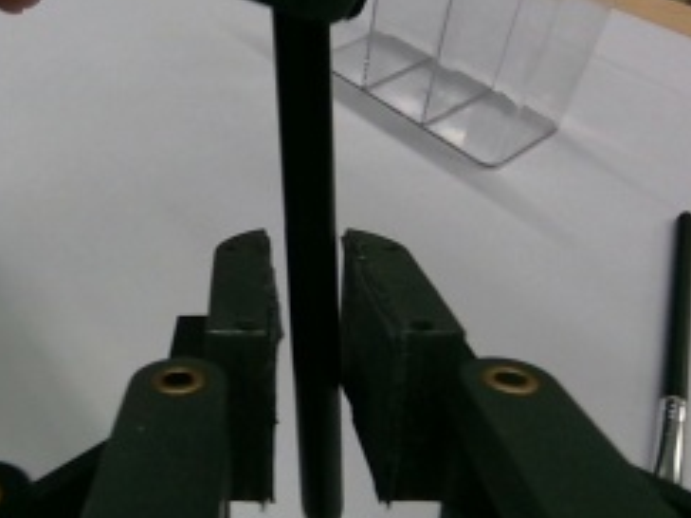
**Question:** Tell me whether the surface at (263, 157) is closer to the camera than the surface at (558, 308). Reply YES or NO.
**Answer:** NO.

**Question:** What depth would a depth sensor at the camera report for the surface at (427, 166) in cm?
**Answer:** 30.0 centimeters.

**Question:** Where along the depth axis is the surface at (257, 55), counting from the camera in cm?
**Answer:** 35.6 centimeters.

